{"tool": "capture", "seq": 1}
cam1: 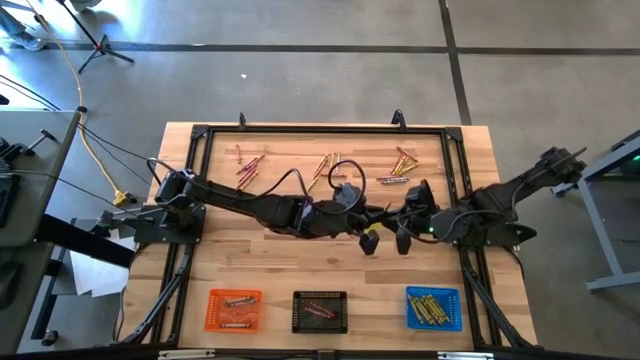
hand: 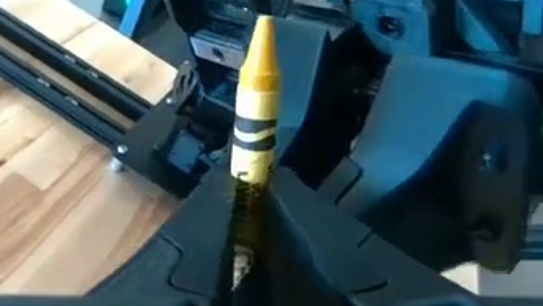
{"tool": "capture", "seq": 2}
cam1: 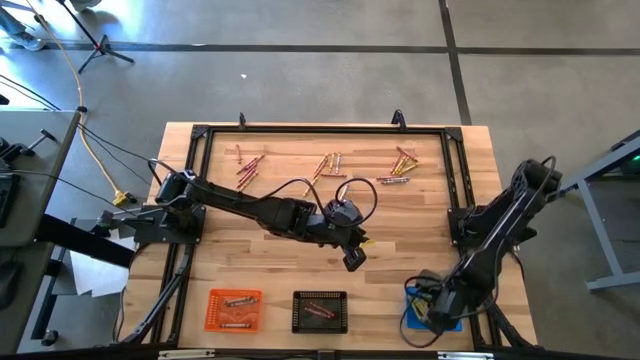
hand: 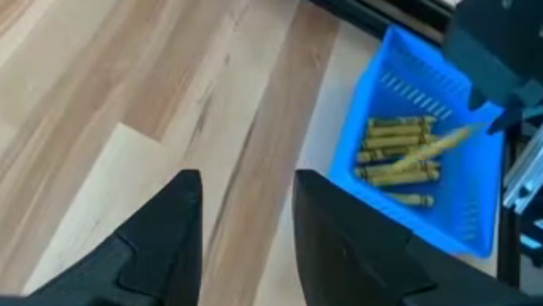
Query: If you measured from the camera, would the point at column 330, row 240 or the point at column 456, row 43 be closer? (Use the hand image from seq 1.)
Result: point at column 330, row 240
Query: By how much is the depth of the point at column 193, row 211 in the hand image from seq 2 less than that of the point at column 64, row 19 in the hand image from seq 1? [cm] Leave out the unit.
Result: 53.7
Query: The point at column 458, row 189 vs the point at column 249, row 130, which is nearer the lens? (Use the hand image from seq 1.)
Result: point at column 249, row 130
